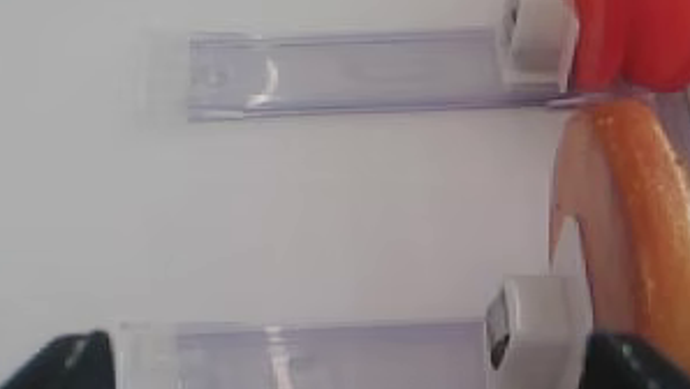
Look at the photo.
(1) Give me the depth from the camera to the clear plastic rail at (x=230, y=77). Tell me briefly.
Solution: Maybe 15.7 in.
